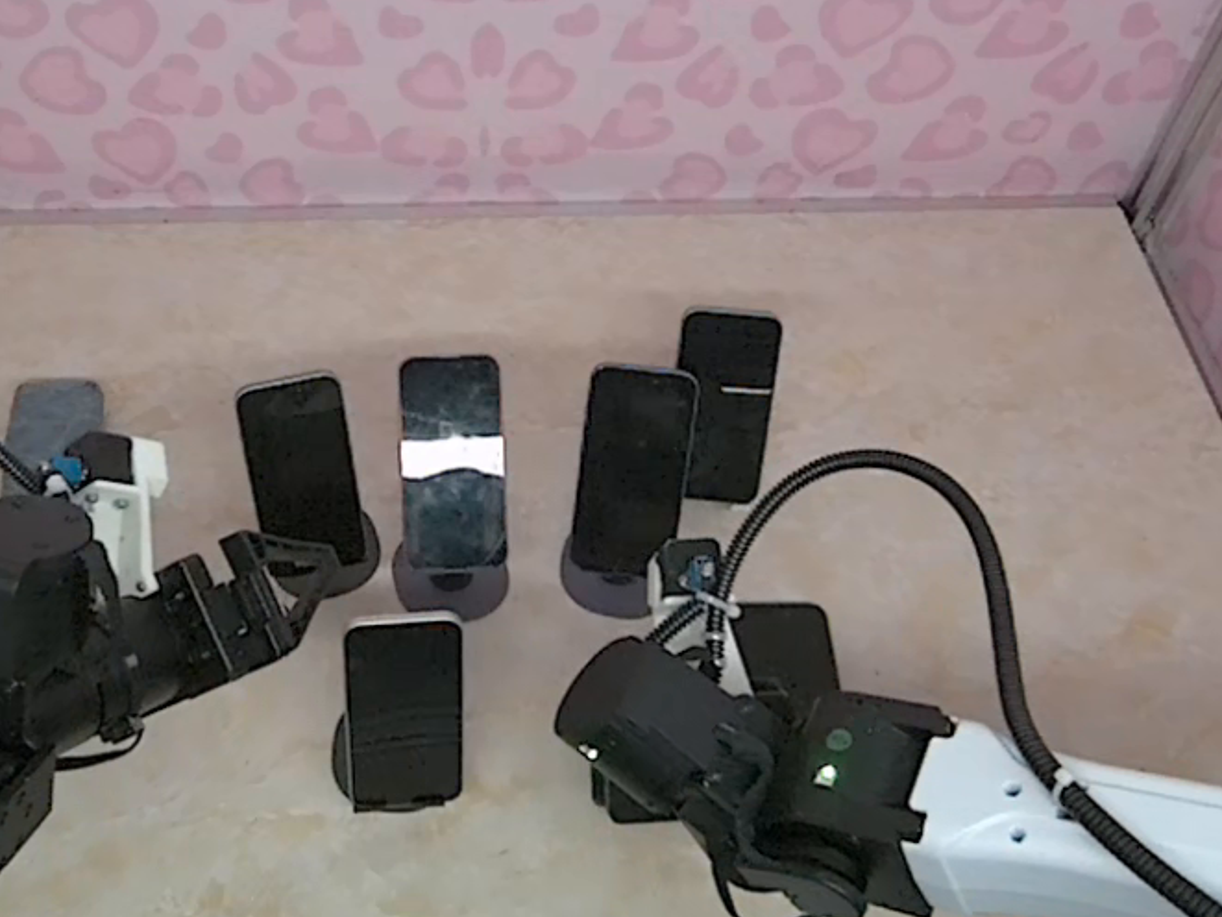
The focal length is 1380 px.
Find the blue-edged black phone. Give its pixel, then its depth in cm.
(633, 489), 91.6 cm
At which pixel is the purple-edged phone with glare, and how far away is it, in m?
(453, 450), 0.942 m
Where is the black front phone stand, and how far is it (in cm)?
(365, 803), 86.0 cm
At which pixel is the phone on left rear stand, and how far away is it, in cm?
(300, 440), 91.3 cm
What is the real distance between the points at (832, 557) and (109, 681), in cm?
57.8
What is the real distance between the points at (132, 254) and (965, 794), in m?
0.852
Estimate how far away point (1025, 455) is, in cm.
108.7
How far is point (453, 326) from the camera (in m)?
1.155
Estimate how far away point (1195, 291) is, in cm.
122.3
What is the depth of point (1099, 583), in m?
0.998
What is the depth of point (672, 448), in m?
0.915
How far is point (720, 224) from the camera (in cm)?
123.6
